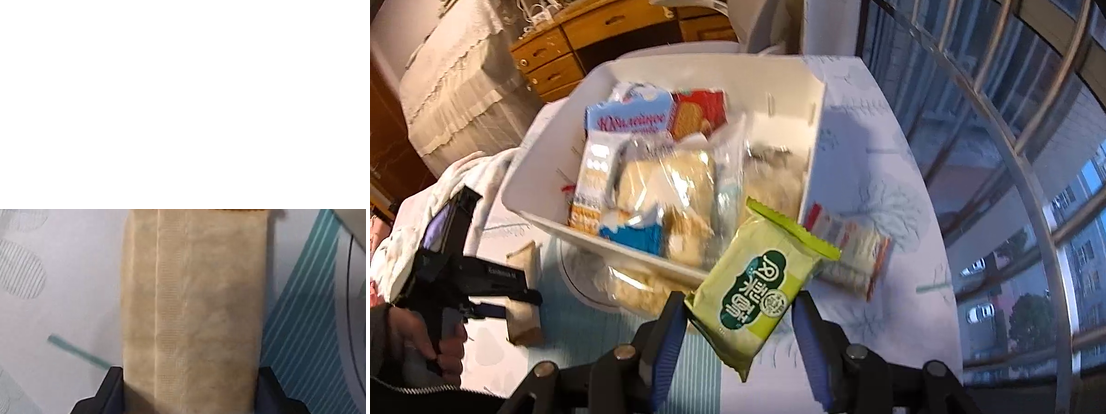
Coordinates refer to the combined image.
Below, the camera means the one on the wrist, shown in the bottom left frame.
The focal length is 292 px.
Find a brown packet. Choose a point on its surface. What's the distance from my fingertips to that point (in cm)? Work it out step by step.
Where the fingertips would meet: at (186, 377), depth ≈ 13.1 cm
Brown packet: at (193, 331), depth ≈ 9.1 cm
Forward = object depth - fingertip depth = 9.1 - 13.1 = -4.0 cm
Right of the fingertips ≈ 0.2 cm
Down from the fingertips ≈ -2.6 cm
Straight-line distance = √(forward² + right² + down²) = √((-4.0)² + 0.2² + (-2.6)²) = 4.8 cm
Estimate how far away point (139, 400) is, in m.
0.093
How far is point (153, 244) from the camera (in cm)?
8.9
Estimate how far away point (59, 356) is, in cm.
10.8
